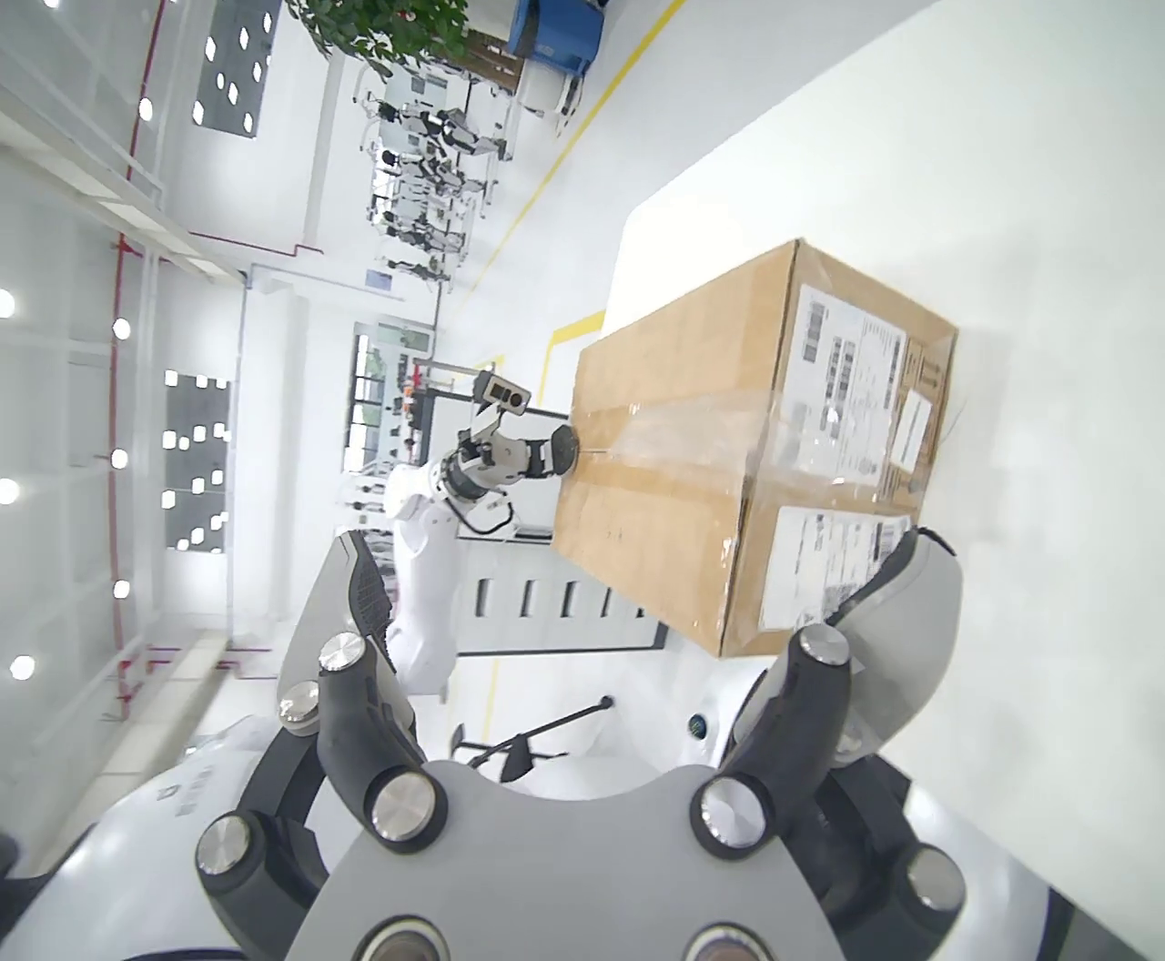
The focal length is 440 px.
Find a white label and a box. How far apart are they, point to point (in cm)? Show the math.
White label: pixel (847, 359), depth ≈ 26.0 cm
Box: pixel (758, 429), depth ≈ 25.1 cm
Gap in the image plane ≈ 7.6 cm
Depth gap = 26.0 - 25.1 = 0.9 cm
Distance = sqrt(gap in the image plane^2 + depth gap^2) = sqrt(7.6^2 + 0.9^2) = 7.7 cm
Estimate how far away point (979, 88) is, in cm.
28.5
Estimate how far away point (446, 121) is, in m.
3.987
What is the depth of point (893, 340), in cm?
27.3
